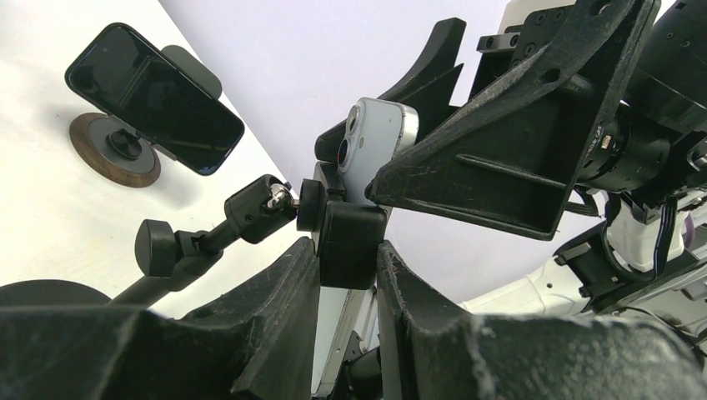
Which side border of the image, left or right, has more space between it and the black phone?
Right
Would taping a card over the right half of the image leave the black phone mostly uncovered?
Yes
If an object sitting exactly at the photo's centre swapped places with the low stand at <118, 154>, which way would the low stand at <118, 154> move, right or left?
Right
Suppose a robot must pull the low stand at <118, 154>, not push it, so it lines up with the image centre. Which side of the low stand at <118, 154> should the gripper hold, right or left?
Right
